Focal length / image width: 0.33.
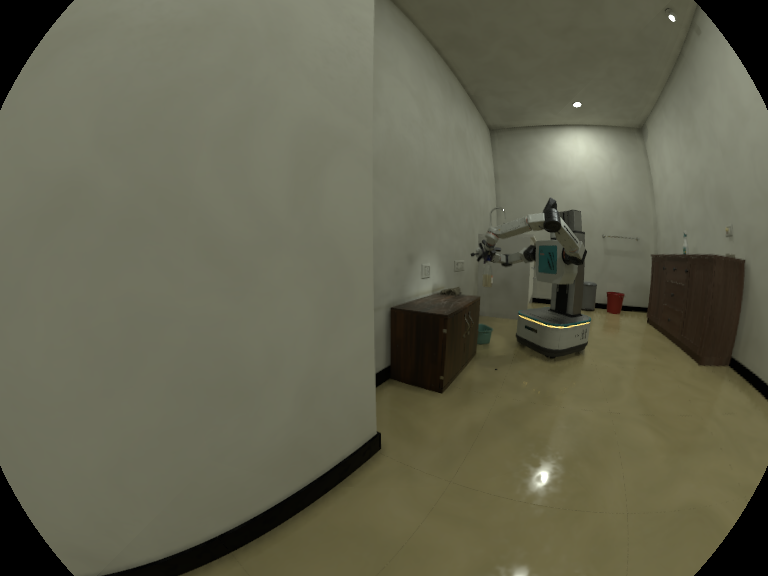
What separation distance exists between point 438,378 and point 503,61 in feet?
9.748

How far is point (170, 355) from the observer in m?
0.293

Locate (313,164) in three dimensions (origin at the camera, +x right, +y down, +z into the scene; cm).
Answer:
(-15.5, -27.1, 50.1)

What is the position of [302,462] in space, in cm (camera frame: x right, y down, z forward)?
(-20.5, 44.0, 51.6)

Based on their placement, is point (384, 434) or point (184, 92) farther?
point (384, 434)

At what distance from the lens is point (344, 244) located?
604 millimetres

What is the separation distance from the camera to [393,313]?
1284mm

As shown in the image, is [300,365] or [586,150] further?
[586,150]

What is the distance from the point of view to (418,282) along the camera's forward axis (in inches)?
60.99

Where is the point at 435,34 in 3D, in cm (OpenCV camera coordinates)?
(46.5, -229.0, 145.4)

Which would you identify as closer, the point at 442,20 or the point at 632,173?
the point at 442,20

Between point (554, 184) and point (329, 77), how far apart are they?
12.083 feet

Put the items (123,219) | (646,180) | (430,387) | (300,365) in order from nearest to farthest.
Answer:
1. (123,219)
2. (300,365)
3. (430,387)
4. (646,180)

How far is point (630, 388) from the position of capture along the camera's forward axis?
0.856 m

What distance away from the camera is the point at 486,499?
0.514 m

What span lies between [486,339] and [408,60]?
2165 millimetres

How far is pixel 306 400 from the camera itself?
1.742 ft

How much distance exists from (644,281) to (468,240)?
2.864 metres

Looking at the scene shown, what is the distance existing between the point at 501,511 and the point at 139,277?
3.122 feet

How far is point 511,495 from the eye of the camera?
506 millimetres

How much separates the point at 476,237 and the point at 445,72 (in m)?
1.807

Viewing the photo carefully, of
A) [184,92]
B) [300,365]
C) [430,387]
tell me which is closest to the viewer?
[184,92]

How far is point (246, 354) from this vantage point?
41.1 cm
